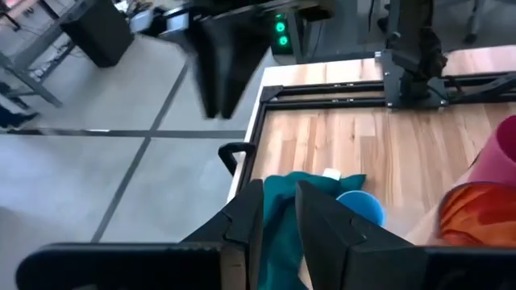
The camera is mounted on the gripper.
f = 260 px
You're looking through the wrist camera. How would you move to aim straight at the blue cup at x=357, y=200? To line the gripper up with the blue cup at x=357, y=200, it should move 150 millimetres right and 172 millimetres down.
how far up or down should you move the gripper, in its own frame, to line up on the green cloth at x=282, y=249? Aligning the fingers with the green cloth, as seen in the wrist camera, takes a vertical move of 272 millimetres down.
From the jaws, how far left or right is the red cup at x=495, y=164? The horizontal offset in the image from the tool tip to the red cup at x=495, y=164 is 212 millimetres right.
What distance along the pointing axis separates the jaws from the red cup at x=495, y=164? In the gripper's forward direction, the gap from the tips to the red cup at x=495, y=164 measures 128 millimetres.
